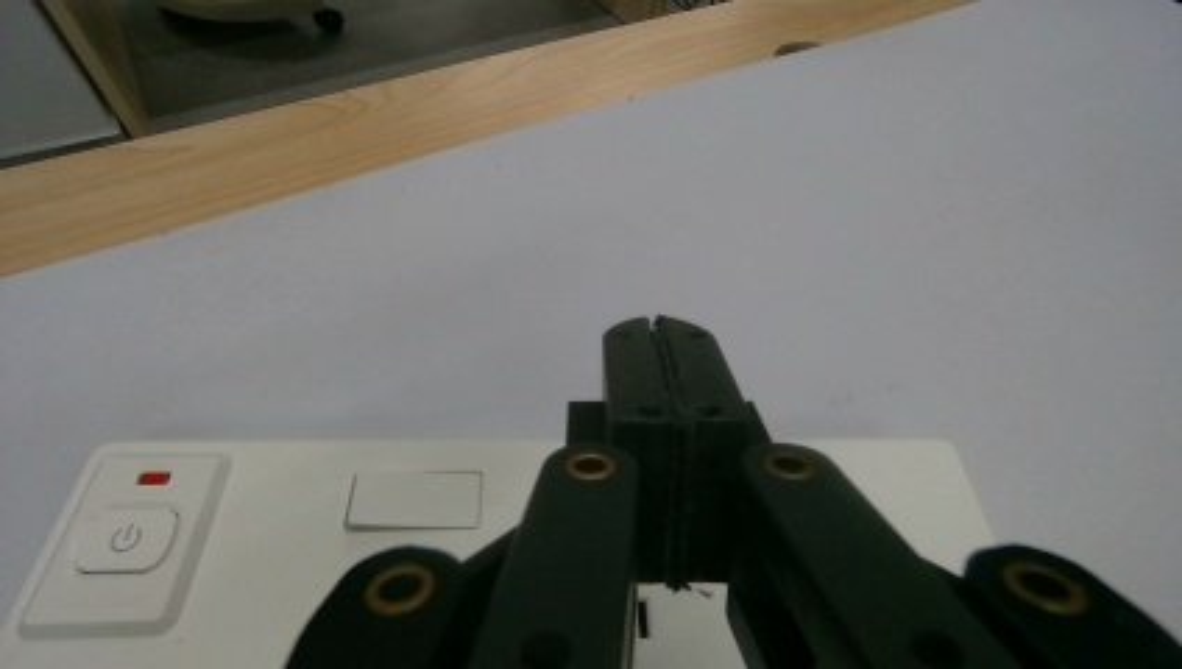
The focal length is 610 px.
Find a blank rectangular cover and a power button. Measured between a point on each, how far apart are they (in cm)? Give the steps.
Blank rectangular cover: pixel (416, 500), depth ≈ 13.8 cm
Power button: pixel (124, 539), depth ≈ 12.7 cm
Difference in the image plane ≈ 5.9 cm
Depth difference = 13.8 - 12.7 = 1.1 cm
Total distance = √(difference in the image plane² + depth difference²) = √(5.9² + 1.1²) = 6.0 cm
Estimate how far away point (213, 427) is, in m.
0.174
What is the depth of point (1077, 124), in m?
0.301
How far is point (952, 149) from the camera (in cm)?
28.1
